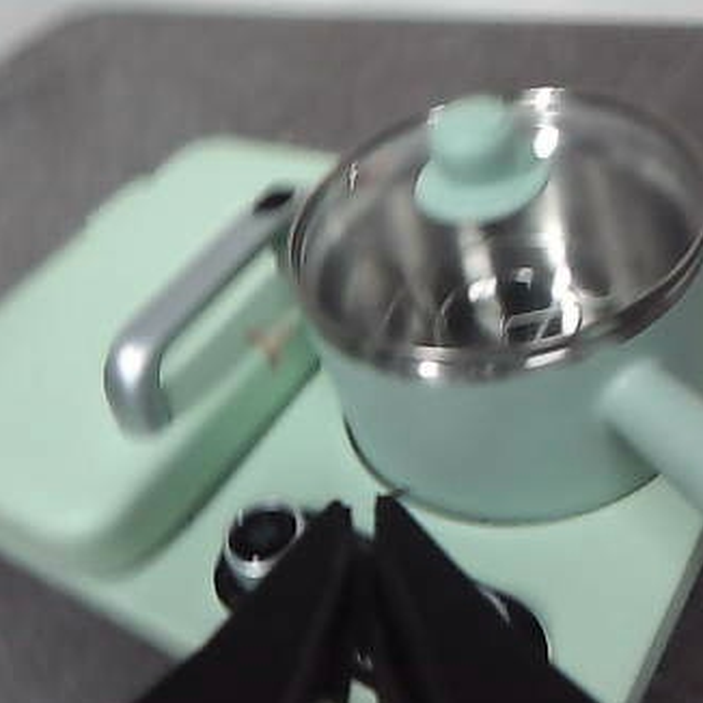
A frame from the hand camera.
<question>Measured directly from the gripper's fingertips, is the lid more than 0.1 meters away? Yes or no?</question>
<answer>Yes</answer>
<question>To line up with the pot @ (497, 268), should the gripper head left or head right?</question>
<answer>right</answer>
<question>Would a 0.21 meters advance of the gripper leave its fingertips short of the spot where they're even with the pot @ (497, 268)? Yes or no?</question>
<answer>Yes</answer>
